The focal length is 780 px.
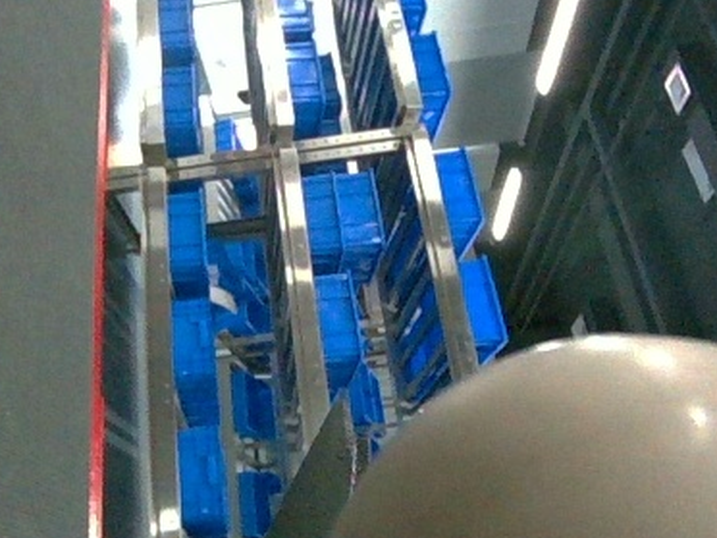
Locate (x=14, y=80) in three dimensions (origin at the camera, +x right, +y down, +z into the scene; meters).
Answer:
(-0.249, -0.137, 0.545)

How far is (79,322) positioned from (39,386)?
108 millimetres

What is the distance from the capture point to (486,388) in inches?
3.33

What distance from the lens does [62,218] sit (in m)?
0.624

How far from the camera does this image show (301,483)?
104mm

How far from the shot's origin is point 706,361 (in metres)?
0.081

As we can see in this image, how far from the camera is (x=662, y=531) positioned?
2.69 inches

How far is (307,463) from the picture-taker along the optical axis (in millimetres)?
106

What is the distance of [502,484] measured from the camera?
0.075 m

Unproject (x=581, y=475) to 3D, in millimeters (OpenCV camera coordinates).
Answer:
(21, 19, 73)

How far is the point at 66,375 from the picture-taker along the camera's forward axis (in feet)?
1.919
